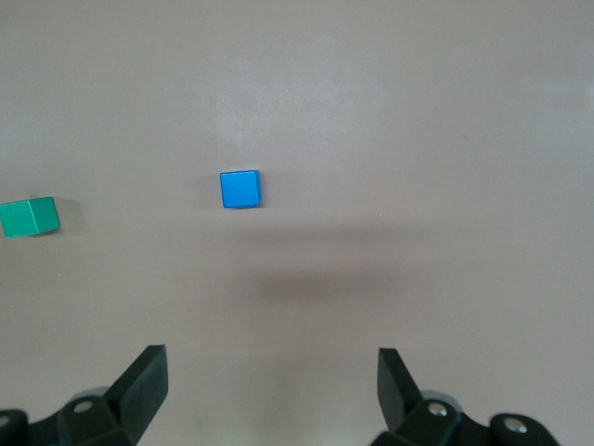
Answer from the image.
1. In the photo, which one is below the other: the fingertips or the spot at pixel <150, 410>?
the spot at pixel <150, 410>
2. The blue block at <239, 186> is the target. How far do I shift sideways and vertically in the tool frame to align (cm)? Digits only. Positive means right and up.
(-6.8, 7.3)
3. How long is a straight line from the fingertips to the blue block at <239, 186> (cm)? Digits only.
35.9
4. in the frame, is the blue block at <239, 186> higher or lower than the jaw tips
higher
